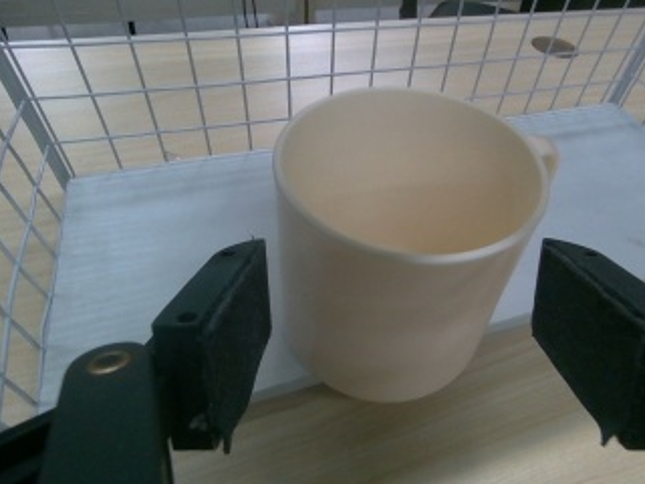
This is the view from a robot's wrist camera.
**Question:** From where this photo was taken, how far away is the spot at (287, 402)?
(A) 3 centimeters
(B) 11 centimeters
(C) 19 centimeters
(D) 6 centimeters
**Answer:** (C)

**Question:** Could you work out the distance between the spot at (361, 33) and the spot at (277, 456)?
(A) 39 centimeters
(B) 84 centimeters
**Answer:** (A)

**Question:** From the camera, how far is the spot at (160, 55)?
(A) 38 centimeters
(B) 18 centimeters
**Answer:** (A)

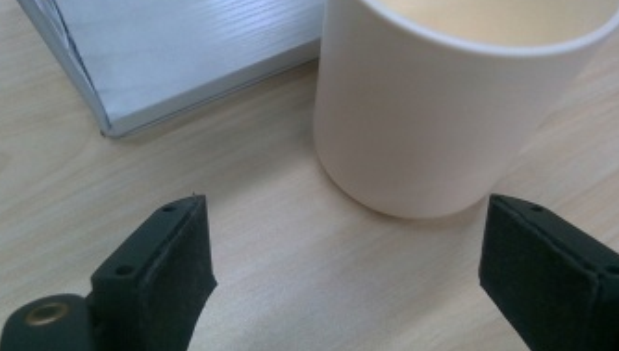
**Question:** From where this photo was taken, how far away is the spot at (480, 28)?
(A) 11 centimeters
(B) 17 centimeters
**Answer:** (B)

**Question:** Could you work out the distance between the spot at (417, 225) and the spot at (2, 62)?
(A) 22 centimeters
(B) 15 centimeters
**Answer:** (A)

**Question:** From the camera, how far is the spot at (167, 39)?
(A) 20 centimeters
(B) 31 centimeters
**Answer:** (A)

